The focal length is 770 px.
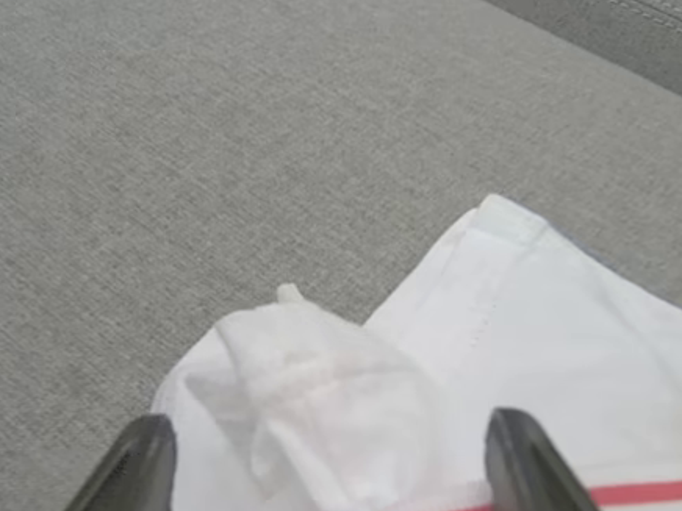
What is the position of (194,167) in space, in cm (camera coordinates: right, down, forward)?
(-4.1, -2.4, 21.9)

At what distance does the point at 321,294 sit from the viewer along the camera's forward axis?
0.620 feet

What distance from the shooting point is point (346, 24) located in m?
0.293

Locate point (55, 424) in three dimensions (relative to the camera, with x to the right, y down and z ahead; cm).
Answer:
(-6.0, 3.5, 15.7)

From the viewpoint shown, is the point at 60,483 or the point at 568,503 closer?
the point at 568,503

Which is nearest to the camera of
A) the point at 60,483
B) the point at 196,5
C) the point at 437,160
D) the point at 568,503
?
the point at 568,503

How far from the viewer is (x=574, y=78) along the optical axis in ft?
0.955

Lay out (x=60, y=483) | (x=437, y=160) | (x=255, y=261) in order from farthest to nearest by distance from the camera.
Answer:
(x=437, y=160) > (x=255, y=261) > (x=60, y=483)

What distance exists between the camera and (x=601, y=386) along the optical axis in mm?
149

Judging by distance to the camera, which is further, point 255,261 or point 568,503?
point 255,261

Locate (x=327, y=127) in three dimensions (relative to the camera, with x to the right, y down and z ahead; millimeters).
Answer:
(-4, -38, 240)

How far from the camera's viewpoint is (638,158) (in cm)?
25.4

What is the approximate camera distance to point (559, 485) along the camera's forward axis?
0.088 metres

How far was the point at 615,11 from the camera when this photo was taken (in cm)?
44.0

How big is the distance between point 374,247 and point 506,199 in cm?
4.6

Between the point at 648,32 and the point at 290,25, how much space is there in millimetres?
234

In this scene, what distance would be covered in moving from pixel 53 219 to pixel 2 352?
0.142ft

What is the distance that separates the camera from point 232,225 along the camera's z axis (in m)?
0.204

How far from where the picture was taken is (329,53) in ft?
0.900

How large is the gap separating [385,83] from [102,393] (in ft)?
0.485

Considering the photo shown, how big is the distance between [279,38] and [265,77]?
2.7 centimetres

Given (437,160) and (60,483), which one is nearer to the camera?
(60,483)
